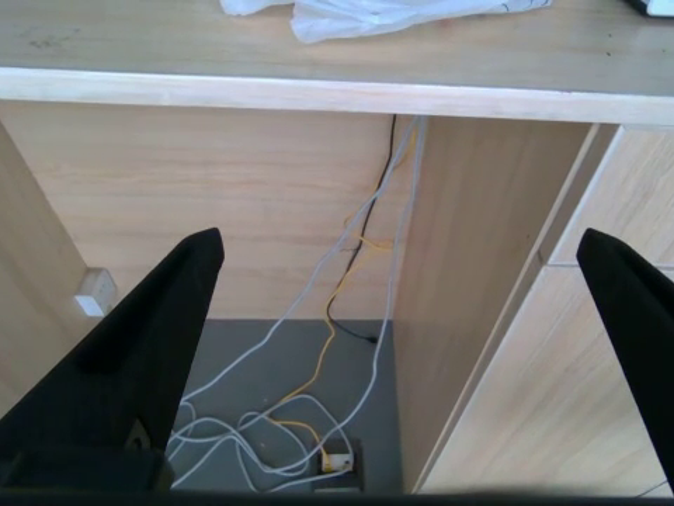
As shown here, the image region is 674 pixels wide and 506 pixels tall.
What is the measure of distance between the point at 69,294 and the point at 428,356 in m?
0.833

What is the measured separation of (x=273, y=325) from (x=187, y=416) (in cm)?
31.0

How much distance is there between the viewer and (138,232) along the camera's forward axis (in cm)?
108.4

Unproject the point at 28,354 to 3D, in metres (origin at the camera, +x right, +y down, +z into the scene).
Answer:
(-0.620, 0.207, 0.965)

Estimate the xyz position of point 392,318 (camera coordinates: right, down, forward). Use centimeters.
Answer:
(15.5, 18.5, 127.7)

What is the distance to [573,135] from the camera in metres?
0.305

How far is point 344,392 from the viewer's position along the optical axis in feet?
3.825

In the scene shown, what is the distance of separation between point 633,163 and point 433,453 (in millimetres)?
593

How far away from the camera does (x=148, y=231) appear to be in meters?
1.079

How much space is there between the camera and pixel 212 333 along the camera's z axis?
1286 millimetres

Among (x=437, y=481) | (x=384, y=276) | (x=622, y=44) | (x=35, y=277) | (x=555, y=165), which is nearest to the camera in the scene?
(x=622, y=44)

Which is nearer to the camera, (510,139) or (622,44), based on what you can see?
(622,44)

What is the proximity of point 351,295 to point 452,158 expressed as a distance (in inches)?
25.31

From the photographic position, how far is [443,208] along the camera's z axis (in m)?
0.699

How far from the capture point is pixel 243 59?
261 millimetres

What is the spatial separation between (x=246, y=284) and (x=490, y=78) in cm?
102.2

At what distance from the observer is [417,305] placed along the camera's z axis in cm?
89.7

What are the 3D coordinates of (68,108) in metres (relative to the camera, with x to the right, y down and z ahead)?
(-0.482, -0.258, 0.864)

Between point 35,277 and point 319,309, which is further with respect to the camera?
point 319,309

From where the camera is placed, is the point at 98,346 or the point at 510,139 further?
the point at 510,139

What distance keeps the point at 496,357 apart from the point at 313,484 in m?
0.739

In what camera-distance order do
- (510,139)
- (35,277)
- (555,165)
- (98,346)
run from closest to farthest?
(98,346) → (555,165) → (510,139) → (35,277)

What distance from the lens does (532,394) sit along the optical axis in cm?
54.3
